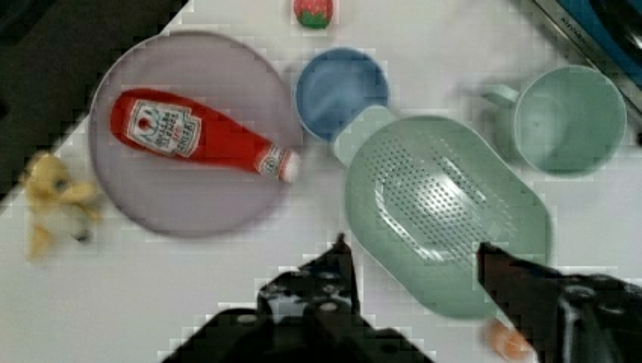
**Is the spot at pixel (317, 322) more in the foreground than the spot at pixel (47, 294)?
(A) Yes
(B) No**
(A) Yes

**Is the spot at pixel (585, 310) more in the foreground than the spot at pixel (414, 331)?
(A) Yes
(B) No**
(A) Yes

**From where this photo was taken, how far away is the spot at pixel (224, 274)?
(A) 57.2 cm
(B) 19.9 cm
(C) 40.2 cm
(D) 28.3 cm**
(A) 57.2 cm

